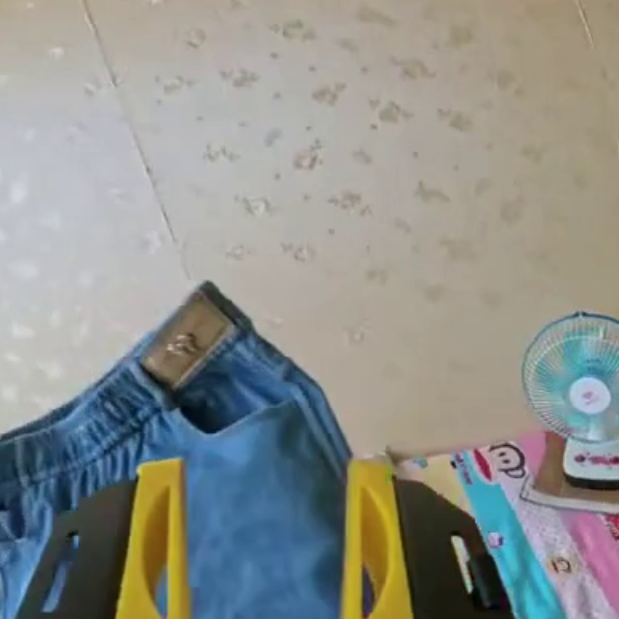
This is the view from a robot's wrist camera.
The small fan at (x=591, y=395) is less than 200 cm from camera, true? yep
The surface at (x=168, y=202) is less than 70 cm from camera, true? nope
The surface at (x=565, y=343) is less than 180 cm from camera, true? yep
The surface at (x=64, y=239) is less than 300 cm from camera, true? yep
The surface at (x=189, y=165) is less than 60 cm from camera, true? nope
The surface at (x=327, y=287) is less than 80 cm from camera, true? nope
